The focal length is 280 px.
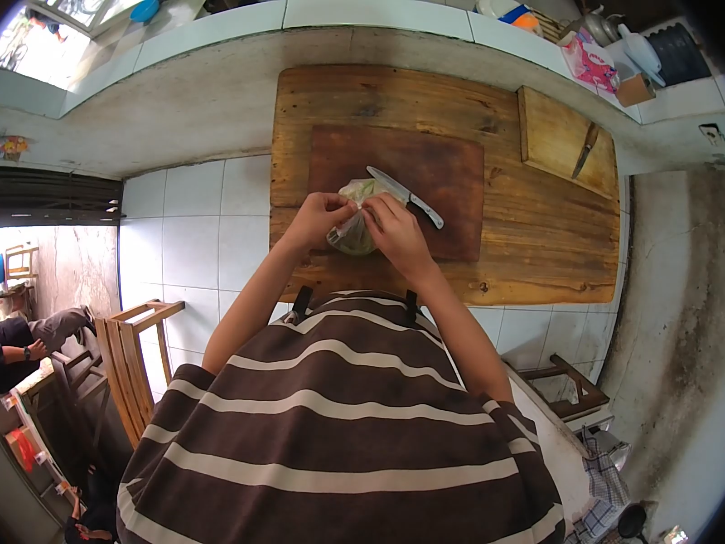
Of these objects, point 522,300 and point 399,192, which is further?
point 522,300

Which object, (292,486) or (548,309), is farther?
(548,309)

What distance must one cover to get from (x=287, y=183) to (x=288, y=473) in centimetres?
56.8

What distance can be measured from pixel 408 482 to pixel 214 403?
0.201 meters

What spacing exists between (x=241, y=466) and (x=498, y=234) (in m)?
0.694

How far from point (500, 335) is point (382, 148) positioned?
1.430m

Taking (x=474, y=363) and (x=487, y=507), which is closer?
(x=487, y=507)

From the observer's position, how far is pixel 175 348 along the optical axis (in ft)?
4.732

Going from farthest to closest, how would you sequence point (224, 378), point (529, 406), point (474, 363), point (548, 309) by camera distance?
point (548, 309) → point (529, 406) → point (474, 363) → point (224, 378)

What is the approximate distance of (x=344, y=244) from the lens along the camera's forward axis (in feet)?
1.780

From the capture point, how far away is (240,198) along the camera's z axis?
135.1cm

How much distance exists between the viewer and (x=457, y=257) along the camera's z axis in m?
0.631

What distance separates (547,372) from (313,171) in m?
1.780

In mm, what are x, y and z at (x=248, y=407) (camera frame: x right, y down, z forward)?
(-110, 131, 232)

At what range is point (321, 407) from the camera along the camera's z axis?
230mm

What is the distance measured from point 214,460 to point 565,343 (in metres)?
2.252

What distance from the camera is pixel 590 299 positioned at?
2.346 ft

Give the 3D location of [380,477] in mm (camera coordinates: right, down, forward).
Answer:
(16, 156, 170)

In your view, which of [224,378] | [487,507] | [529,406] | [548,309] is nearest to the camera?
[487,507]

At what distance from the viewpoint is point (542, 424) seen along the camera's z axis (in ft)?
3.056

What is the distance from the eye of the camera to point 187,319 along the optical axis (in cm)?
143.4

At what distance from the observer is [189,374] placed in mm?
273

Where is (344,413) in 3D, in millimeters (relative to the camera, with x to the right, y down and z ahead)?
(-16, 129, 232)
